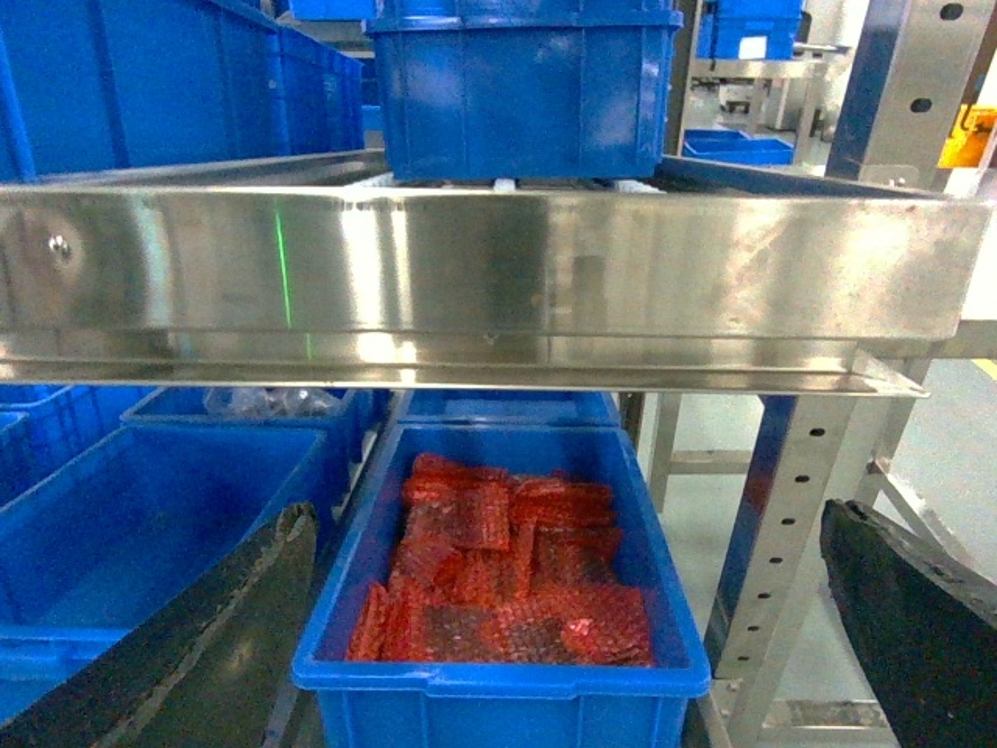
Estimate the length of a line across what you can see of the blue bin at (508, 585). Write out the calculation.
Actual size ≈ 34.1 cm
Edge pixels: (326, 585), (679, 585)
Size in the image = 679 − 326 = 353 px
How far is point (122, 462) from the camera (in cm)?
91.2
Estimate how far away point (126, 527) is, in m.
0.932
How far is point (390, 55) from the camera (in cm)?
69.9
